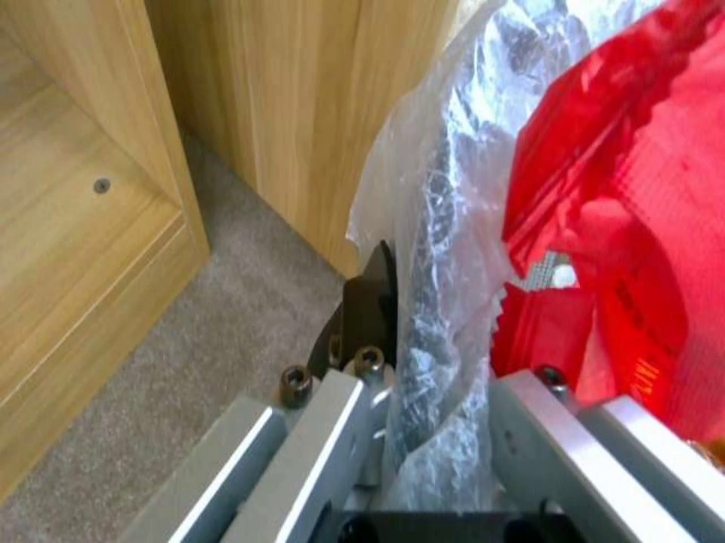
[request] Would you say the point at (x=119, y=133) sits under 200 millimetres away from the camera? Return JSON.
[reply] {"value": false}
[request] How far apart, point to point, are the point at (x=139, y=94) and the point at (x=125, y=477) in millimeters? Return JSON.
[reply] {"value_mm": 266}
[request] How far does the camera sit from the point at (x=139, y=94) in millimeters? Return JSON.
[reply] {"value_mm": 267}
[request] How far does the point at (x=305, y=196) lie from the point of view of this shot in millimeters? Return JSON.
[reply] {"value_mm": 412}
